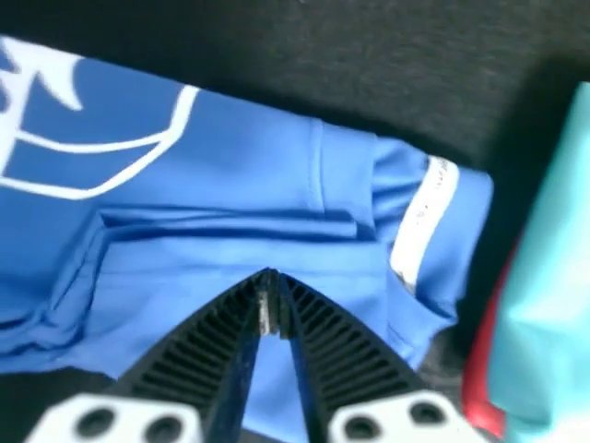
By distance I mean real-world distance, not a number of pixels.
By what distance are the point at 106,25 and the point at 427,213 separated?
5.59 inches

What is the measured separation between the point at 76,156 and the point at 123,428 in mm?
122

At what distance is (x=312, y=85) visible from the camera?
0.162m

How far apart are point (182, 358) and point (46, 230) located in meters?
0.115

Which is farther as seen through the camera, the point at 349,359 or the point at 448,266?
the point at 448,266

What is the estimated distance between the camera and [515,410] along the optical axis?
0.140m

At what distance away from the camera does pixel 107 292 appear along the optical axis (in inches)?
6.66

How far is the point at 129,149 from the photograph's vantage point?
6.39 inches

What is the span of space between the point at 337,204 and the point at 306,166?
19 millimetres

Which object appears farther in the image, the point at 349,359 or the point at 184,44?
the point at 184,44

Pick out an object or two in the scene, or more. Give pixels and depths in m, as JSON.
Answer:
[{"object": "blue shirt", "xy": [230, 175], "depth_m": 0.161}]

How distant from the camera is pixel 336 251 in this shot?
16.2 centimetres

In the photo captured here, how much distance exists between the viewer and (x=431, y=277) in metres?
0.167

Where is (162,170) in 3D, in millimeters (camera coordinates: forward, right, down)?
(163, -50, -18)

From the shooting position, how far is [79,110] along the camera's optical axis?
15.9cm

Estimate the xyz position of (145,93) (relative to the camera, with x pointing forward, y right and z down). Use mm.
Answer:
(157, -54, -45)

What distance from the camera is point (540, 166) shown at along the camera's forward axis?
0.547 feet

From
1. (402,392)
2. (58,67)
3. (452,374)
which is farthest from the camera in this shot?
(452,374)
